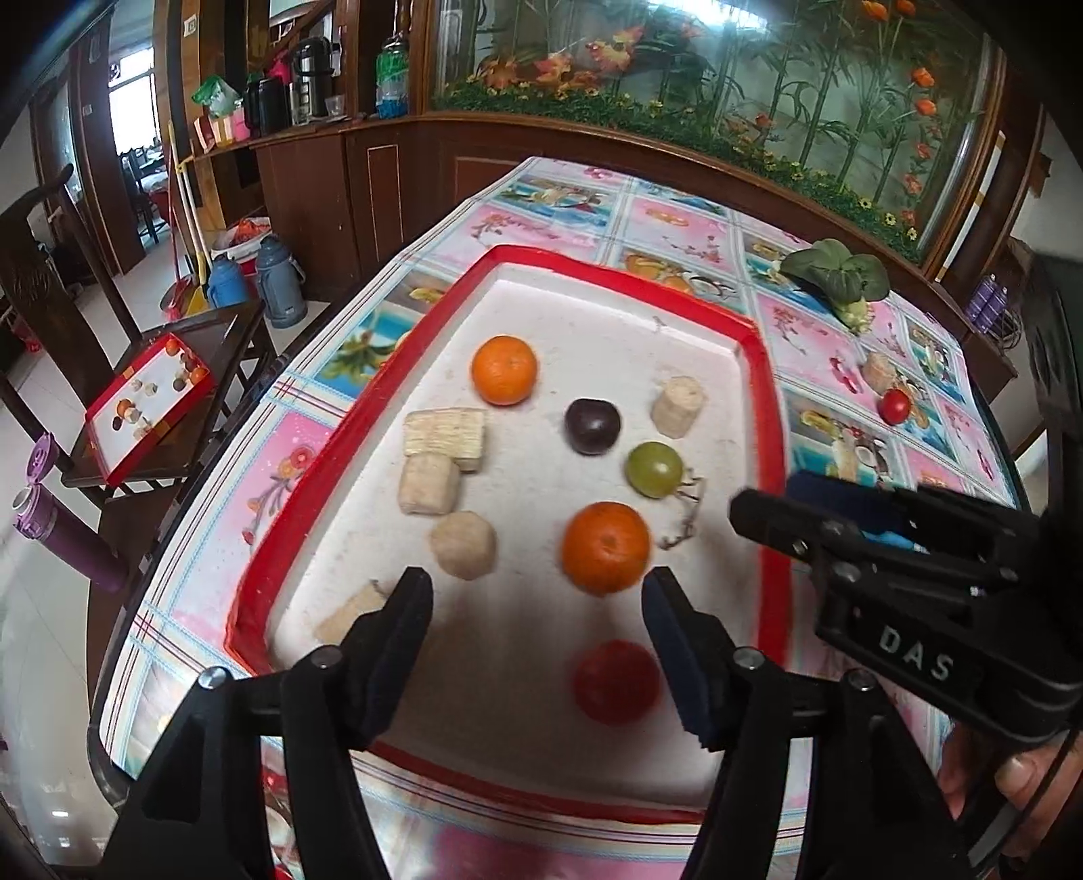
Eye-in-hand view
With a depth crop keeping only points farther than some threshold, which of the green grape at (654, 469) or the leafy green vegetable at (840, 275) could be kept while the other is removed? The leafy green vegetable.
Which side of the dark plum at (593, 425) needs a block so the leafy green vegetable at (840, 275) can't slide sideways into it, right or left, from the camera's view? Right.
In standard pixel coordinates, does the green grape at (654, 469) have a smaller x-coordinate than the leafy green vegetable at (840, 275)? Yes.
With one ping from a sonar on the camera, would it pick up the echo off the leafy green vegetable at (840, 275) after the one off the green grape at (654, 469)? Yes.
